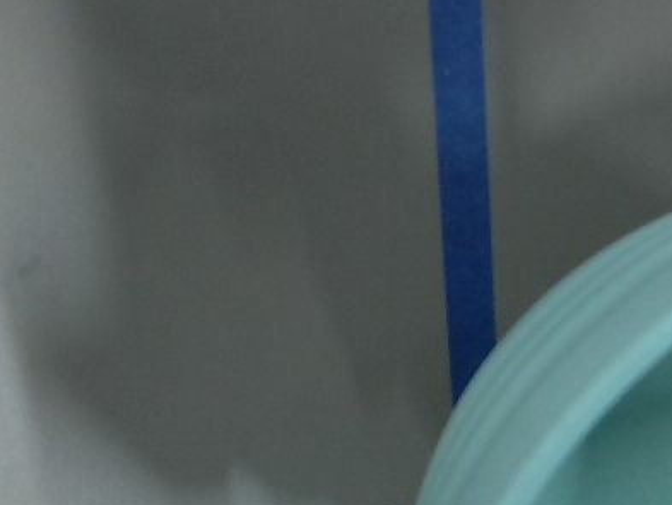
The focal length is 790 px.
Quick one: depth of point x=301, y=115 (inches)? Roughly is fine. 6 inches
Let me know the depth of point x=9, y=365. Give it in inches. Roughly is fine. 6 inches
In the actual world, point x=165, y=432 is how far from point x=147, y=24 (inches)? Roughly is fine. 3 inches
